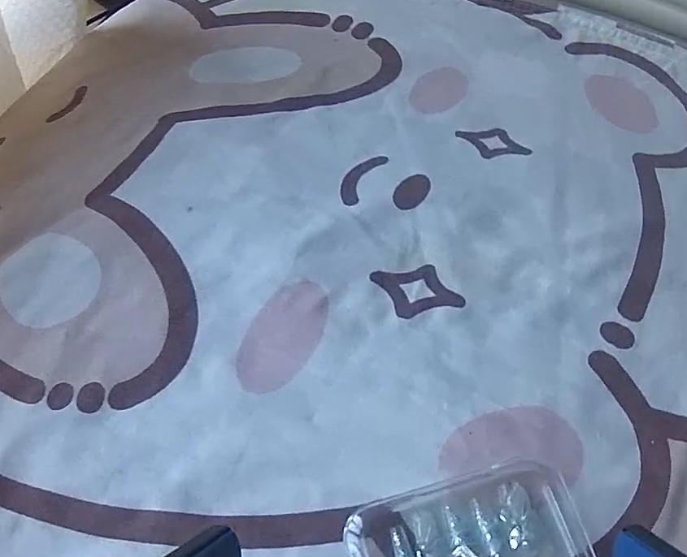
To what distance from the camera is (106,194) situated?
0.887ft

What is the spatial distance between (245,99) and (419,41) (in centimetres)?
10.1

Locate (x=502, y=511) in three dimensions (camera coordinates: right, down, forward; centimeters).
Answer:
(5.0, 7.4, 17.8)

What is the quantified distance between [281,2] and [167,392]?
25.9 centimetres

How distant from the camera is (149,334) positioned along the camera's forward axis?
0.224 meters

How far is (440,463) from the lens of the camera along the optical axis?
7.46 inches

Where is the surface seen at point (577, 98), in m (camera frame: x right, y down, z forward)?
(0.118, -0.097, 0.290)

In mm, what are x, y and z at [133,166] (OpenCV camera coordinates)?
(-102, -56, 279)

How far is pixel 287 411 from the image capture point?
0.666 ft

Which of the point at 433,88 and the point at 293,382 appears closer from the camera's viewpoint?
the point at 293,382

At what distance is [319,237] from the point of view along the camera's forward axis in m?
0.243

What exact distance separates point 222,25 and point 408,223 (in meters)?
0.197

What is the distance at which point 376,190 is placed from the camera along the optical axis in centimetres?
25.6

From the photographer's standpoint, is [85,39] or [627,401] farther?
[85,39]

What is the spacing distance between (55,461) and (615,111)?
303 millimetres

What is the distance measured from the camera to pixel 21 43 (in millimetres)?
328

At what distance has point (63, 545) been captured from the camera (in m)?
0.180

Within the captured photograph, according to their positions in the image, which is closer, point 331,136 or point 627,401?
point 627,401

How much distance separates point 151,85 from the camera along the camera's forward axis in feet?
1.038

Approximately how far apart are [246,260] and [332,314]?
0.044m

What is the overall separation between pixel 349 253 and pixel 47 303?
5.14 inches
